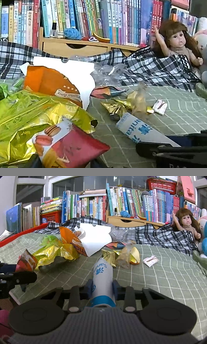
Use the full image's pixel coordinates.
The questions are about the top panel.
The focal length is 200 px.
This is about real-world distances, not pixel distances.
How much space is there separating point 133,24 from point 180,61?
237mm

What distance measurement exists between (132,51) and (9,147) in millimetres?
665

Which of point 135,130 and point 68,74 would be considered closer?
point 135,130

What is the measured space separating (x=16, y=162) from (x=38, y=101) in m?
0.082

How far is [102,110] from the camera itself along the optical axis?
13.72 inches

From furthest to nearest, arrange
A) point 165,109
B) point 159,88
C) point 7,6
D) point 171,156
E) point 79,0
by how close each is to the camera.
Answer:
1. point 79,0
2. point 7,6
3. point 159,88
4. point 165,109
5. point 171,156

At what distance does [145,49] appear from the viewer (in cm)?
74.3

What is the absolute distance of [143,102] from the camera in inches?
13.29

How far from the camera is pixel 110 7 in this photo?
2.306 feet

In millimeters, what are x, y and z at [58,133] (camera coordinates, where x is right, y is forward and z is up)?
(-31, 131, -35)

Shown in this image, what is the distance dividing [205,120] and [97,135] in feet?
0.921

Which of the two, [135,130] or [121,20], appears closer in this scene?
[135,130]

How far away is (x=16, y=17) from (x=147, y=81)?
19.47 inches

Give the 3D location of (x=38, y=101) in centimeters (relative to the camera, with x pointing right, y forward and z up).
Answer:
(-7.9, 22.8, -2.1)

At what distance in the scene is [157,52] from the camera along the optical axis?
2.417 ft

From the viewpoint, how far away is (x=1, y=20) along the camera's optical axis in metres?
0.609

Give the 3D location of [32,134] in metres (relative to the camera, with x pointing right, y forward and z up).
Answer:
(-0.074, 0.190, -0.052)

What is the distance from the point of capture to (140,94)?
34.7 centimetres

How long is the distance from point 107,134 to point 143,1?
0.659 meters

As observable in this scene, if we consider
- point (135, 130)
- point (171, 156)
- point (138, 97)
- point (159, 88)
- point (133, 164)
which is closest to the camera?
point (171, 156)

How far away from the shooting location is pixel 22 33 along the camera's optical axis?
0.637 meters

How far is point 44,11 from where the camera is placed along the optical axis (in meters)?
0.656

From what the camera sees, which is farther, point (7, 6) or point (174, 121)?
point (7, 6)
